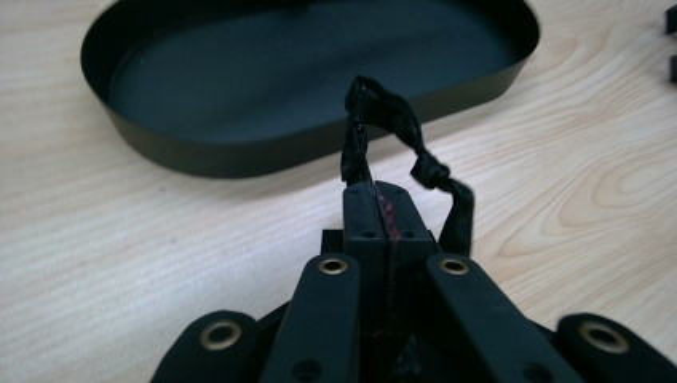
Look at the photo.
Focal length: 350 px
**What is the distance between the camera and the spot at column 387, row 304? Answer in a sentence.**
Its depth is about 8.2cm.

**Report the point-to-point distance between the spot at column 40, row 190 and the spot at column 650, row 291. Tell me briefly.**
Best guess: 30.6cm.

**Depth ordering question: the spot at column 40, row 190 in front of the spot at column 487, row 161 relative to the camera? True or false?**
True.

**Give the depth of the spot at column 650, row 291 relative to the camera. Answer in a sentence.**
Its depth is about 17.3cm.

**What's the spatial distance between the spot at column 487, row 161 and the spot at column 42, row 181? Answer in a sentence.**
I'd say 23.9cm.

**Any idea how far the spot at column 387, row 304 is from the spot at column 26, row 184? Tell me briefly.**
Looks like 18.7cm.

